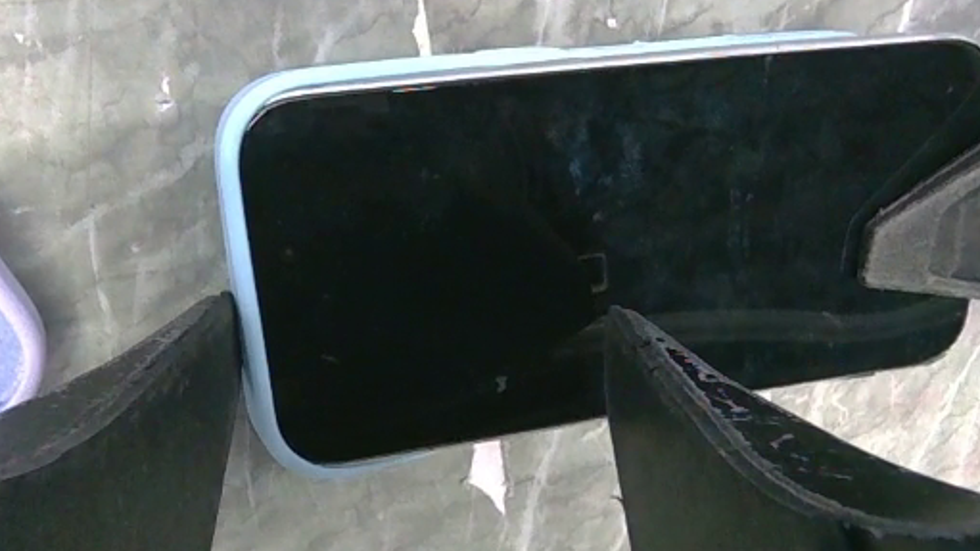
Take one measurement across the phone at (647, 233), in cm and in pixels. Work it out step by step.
Physical size ≈ 12.7 cm
Opposite edges: (233, 282), (883, 206)
Apparent size = √((883 − 233)² + (282 − 206)²) = 654 px
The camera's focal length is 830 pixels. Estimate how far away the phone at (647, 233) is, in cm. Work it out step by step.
Distance = focal length × physical size ÷ apparent size = 830 × 12.7 ÷ 654 = 16.1 cm
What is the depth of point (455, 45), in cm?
16.3
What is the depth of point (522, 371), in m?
0.16
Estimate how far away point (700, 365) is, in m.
0.11
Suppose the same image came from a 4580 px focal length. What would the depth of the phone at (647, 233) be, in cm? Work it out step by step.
Distance = focal length × physical size ÷ apparent size = 4580 × 12.7 ÷ 654 = 88.9 cm
